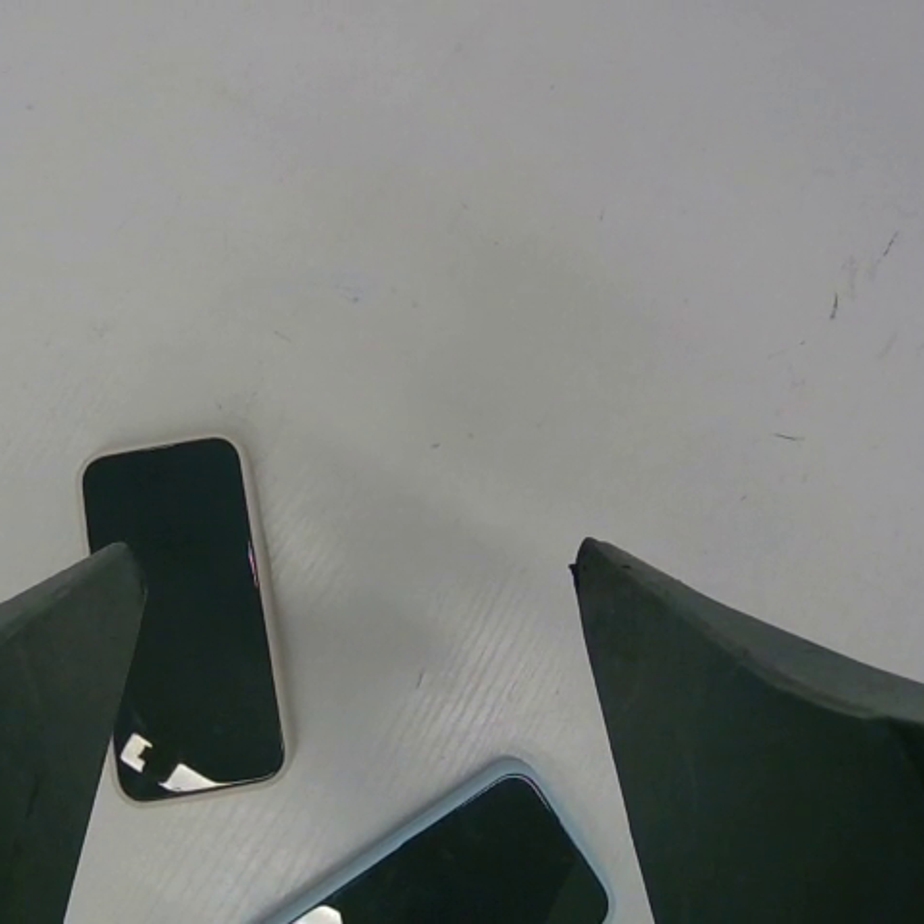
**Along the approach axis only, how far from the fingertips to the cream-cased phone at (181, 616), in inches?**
2.8 in

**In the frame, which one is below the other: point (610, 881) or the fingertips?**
Point (610, 881)

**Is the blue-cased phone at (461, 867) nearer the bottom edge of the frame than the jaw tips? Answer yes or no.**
Yes

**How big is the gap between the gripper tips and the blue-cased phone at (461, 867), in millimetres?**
214 mm

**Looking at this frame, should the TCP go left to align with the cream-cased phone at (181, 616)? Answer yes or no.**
Yes

